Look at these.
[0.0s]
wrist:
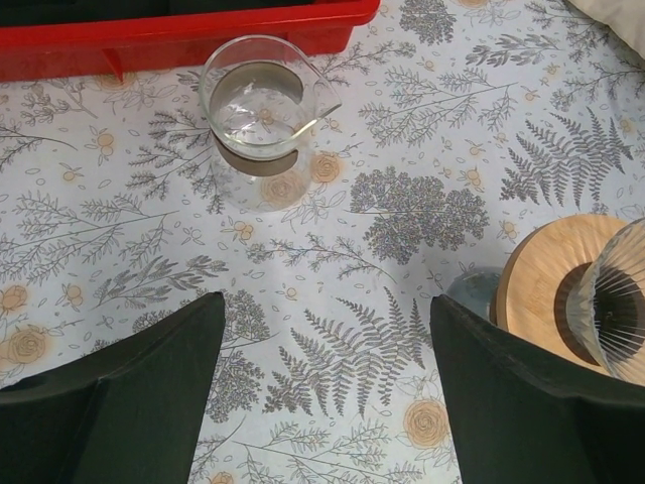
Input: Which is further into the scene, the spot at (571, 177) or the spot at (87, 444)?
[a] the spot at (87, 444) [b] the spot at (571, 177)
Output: b
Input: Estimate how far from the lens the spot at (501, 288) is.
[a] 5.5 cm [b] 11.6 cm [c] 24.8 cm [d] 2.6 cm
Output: c
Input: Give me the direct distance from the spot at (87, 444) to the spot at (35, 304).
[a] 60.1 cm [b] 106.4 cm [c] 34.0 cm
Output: c
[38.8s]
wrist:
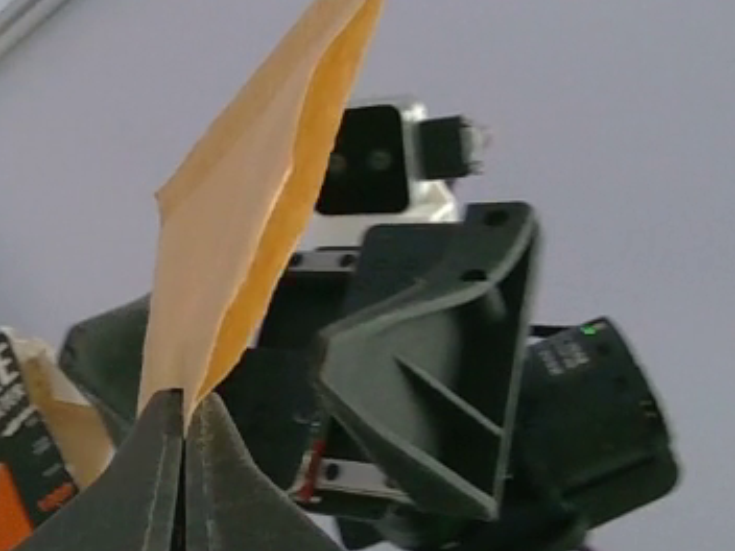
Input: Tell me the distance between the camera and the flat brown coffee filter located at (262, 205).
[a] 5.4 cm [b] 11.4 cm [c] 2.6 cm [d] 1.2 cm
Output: b
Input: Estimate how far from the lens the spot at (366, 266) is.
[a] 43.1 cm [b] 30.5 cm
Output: b
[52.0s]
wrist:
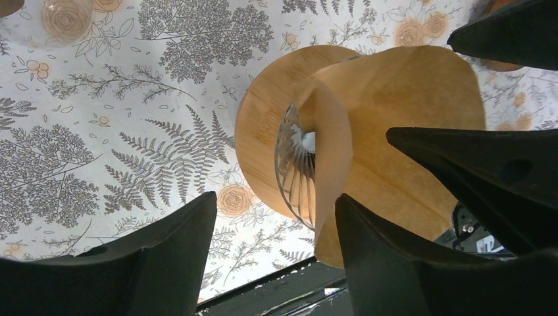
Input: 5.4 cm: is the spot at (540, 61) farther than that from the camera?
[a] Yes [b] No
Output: a
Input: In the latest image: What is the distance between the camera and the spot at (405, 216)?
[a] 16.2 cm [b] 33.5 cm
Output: a
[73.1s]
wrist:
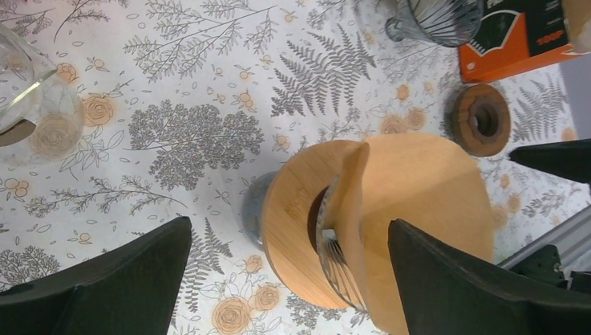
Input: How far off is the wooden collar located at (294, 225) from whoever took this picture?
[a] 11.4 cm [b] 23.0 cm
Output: b
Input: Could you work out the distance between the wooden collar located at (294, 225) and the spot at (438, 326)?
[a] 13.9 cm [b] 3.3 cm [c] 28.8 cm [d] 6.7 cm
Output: a
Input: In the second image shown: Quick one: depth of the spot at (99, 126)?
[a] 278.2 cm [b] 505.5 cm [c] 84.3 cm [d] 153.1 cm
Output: c
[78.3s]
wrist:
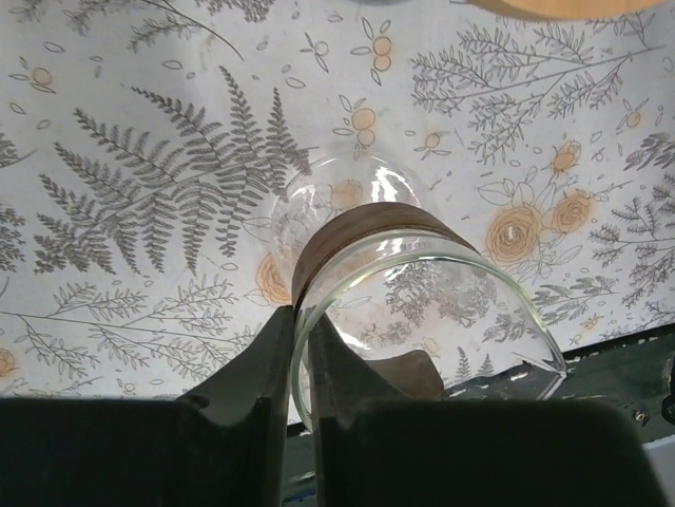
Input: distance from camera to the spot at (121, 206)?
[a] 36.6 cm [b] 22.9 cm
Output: b
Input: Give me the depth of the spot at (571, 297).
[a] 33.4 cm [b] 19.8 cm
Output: a
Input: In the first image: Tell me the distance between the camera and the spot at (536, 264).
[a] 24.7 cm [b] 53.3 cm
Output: a
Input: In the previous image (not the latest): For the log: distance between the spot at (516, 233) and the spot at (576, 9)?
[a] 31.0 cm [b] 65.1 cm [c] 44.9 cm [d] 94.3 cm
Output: a
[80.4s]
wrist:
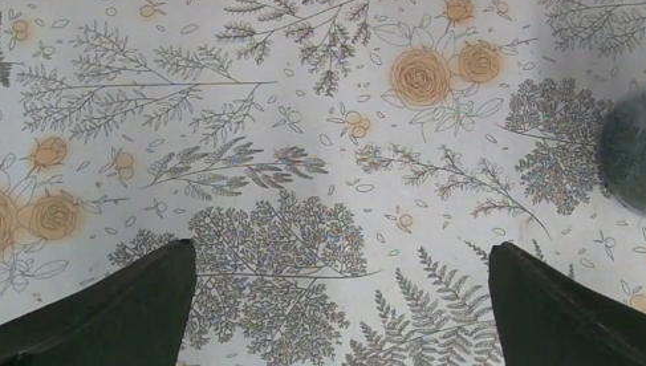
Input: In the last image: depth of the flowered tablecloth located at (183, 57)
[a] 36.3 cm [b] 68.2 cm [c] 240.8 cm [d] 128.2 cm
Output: a
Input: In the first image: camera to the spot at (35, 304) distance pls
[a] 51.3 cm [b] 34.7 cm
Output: b
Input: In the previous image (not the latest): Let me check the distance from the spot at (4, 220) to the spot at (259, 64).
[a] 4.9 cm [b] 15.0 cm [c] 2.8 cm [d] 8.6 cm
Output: b
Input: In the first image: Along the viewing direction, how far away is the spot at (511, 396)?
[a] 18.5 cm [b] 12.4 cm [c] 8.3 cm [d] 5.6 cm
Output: c
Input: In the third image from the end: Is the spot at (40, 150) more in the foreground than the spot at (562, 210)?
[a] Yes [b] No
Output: a
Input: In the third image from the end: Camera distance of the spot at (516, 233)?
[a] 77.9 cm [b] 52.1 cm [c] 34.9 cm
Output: b
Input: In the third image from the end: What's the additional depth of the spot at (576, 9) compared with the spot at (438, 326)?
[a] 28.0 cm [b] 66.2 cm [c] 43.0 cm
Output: a
